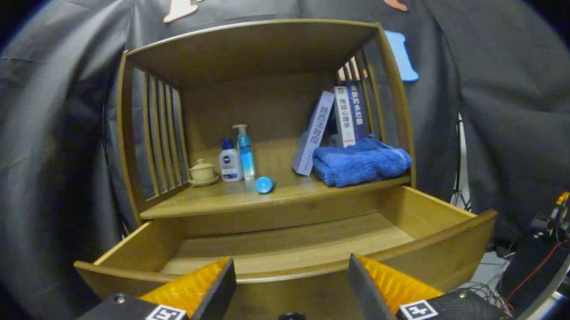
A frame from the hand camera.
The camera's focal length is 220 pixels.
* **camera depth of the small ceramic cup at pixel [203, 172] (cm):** 59.3
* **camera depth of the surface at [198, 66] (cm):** 50.7
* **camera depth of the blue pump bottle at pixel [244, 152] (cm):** 63.5
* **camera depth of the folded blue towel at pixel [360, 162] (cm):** 36.3
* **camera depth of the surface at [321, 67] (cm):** 67.4
